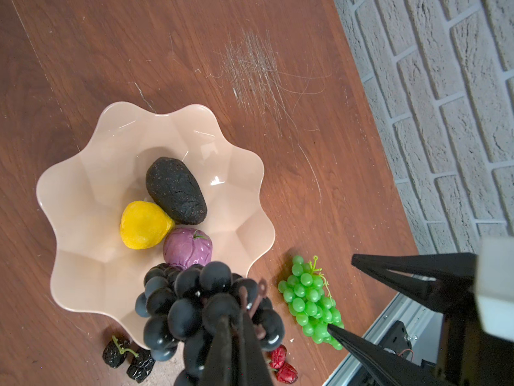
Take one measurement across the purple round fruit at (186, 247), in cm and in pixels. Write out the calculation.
Real span ≈ 5.7 cm
Edges: (163, 243), (211, 253)
Apparent span = sqrt((211 - 163)^2 + (253 - 243)^2) = 49 px
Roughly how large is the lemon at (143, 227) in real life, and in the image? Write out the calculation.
Real span ≈ 5.2 cm
Edges: (125, 209), (159, 242)
Apparent span = sqrt((159 - 125)^2 + (242 - 209)^2) = 47 px
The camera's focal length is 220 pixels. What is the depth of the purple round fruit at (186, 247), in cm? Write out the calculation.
Distance = focal length * real span / apparent span = 220 * 5.7 / 49 = 25.6 cm
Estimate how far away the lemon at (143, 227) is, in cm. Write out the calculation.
Distance = focal length * real span / apparent span = 220 * 5.2 / 47 = 24.3 cm
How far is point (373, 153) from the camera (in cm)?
53.4
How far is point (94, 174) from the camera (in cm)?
24.0
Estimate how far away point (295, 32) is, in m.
0.456
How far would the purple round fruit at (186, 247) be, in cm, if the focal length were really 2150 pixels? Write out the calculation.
Distance = focal length * real span / apparent span = 2150 * 5.7 / 49 = 250.1 cm
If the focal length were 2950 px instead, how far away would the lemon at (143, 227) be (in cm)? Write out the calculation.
Distance = focal length * real span / apparent span = 2950 * 5.2 / 47 = 326.4 cm
